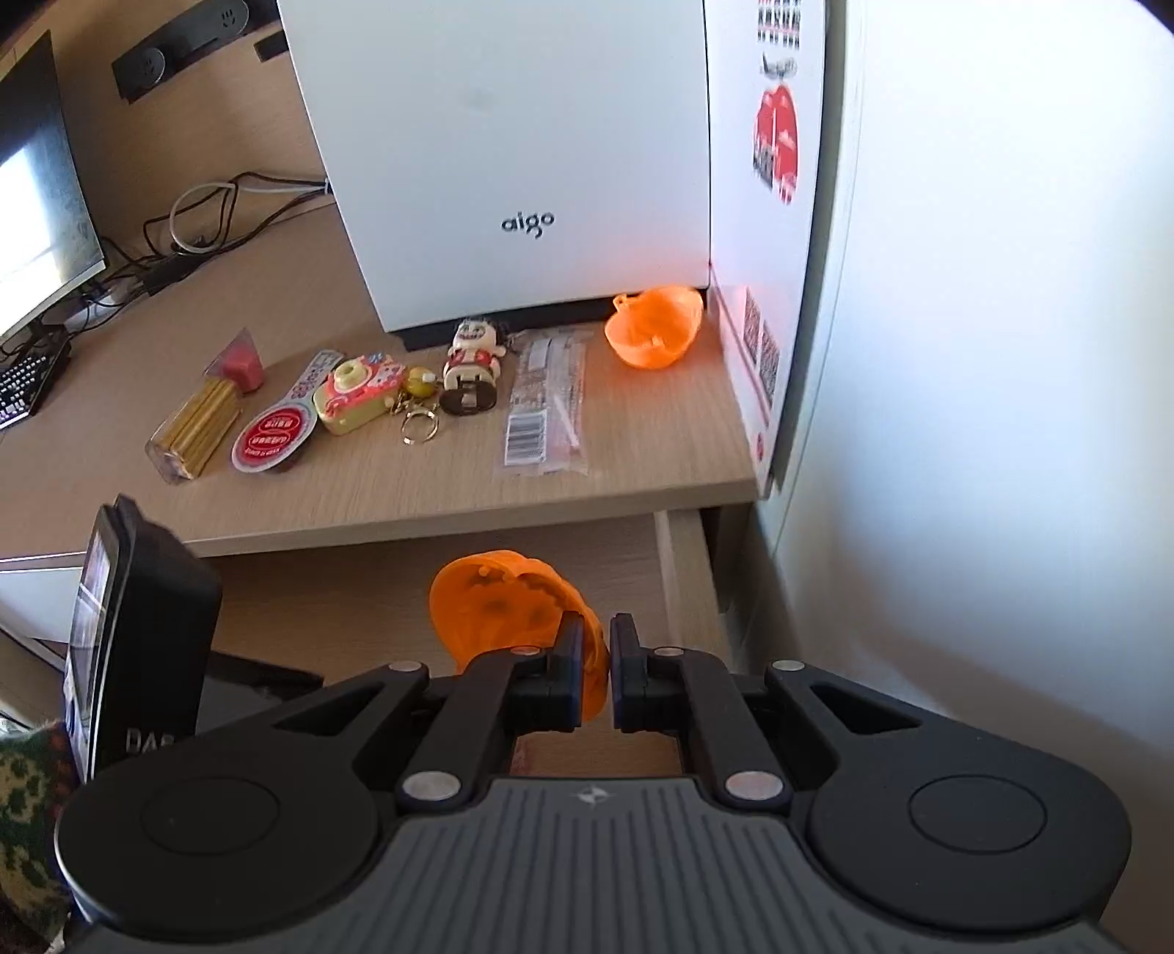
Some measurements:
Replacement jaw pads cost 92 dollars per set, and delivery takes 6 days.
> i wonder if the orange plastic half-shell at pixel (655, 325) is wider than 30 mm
Yes.
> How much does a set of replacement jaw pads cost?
92 dollars
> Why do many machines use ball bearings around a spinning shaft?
Ball bearings reduce friction so the shaft can turn smoothly with less wear.
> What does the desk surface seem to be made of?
It seems to be made of wood or a wood-look board.
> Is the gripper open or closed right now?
The gripper is closed, with its jaws pinching the edge of an orange piece.
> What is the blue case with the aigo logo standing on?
The case is white, and it's on the desk.
